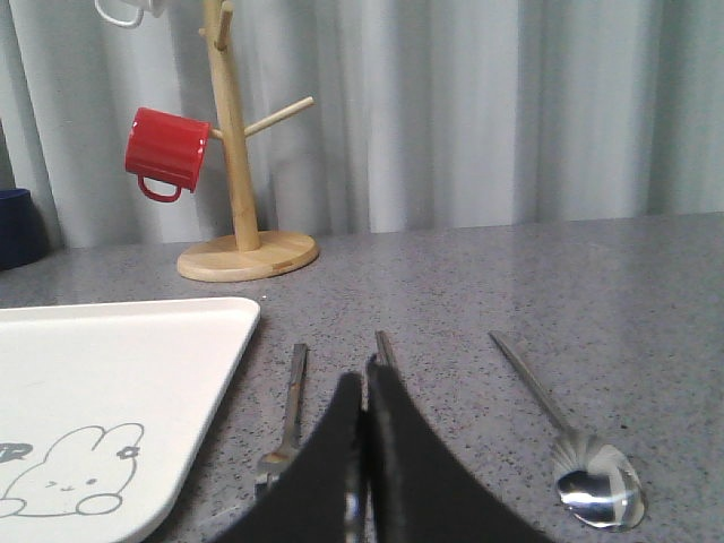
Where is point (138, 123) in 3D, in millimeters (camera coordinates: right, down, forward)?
(-202, -124, 516)

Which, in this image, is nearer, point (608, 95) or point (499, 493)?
point (499, 493)

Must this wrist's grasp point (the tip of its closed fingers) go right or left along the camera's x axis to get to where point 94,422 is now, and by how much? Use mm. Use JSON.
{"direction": "left", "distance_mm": 155}

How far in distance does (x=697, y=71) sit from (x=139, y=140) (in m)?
0.594

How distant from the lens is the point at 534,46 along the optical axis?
0.622 meters

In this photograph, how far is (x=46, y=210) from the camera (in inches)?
27.32

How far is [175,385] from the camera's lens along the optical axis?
35.8 cm

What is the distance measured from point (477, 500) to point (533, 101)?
0.636m

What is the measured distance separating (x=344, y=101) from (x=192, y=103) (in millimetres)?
175

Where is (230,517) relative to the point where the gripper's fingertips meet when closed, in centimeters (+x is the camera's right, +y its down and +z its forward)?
(-6.0, 8.2, 13.1)

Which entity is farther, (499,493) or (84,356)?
(84,356)

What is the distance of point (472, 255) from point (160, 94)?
398 millimetres

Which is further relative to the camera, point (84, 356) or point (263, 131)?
point (263, 131)

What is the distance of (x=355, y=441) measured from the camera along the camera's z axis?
0.280ft

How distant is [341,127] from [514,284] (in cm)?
29.0

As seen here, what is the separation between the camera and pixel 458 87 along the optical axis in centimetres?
64.5

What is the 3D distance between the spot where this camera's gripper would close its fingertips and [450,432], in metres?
0.194

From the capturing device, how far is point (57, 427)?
32.1cm

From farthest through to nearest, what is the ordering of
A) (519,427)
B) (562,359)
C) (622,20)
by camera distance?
(622,20), (562,359), (519,427)

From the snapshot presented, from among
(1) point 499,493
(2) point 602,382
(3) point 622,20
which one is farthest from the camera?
(3) point 622,20

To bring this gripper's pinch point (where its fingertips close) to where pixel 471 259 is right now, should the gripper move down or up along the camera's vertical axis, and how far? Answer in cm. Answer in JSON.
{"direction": "up", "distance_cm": 3.1}

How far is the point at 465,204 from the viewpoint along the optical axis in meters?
0.683

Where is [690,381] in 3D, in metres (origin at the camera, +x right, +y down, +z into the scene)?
(0.194, 0.072, 0.328)

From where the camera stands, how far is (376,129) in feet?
2.109

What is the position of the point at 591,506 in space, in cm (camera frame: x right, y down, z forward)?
(9.7, 10.4, 23.5)

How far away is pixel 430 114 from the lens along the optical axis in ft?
2.163

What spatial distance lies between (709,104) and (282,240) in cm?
50.3
